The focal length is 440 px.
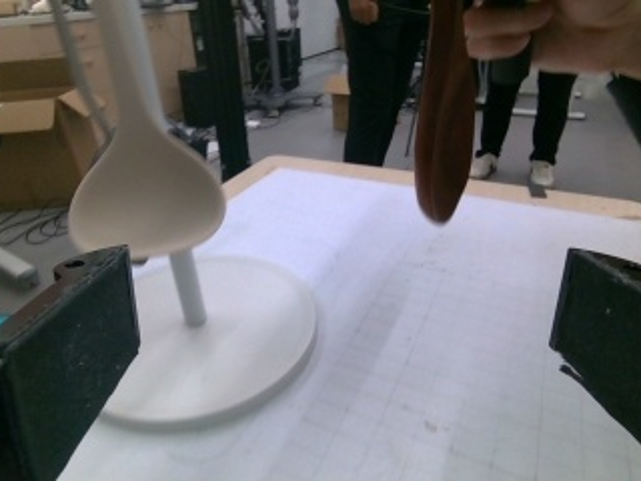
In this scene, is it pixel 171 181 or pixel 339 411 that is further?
pixel 339 411

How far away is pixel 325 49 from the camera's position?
5.426 meters

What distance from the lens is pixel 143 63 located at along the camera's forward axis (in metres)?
0.262

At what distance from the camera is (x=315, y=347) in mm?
358

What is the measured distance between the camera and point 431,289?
1.385 ft

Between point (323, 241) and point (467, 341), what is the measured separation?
8.03 inches

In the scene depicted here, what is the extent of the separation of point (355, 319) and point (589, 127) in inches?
128.25

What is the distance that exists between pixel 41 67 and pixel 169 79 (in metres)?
1.197

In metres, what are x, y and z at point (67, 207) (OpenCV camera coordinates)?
(-1.249, -0.163, 2.076)

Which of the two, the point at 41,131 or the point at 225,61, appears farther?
the point at 41,131

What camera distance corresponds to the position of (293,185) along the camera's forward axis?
64.8 centimetres

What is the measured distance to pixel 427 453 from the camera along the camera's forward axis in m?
0.275

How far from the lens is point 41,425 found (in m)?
0.060

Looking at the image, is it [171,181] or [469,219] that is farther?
[469,219]

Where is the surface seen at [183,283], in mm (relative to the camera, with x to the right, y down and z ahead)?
(-111, 35, 345)

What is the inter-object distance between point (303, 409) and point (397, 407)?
6.6 centimetres

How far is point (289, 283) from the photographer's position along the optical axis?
1.363ft
